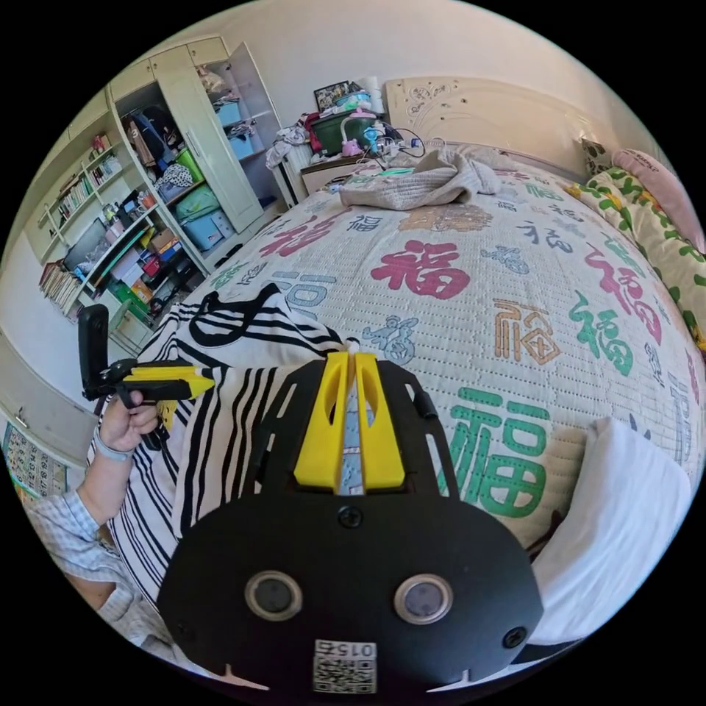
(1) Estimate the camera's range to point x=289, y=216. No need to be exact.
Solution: The distance between the lens and point x=289, y=216 is 58 cm.
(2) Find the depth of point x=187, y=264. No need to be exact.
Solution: The depth of point x=187, y=264 is 144 cm.
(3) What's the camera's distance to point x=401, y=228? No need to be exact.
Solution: The range from the camera to point x=401, y=228 is 34 cm.
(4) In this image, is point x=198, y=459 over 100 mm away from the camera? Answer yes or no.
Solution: yes
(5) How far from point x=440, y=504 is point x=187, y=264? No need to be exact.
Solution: Point x=187, y=264 and point x=440, y=504 are 229 cm apart.
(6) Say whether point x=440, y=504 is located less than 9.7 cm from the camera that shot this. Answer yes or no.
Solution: yes
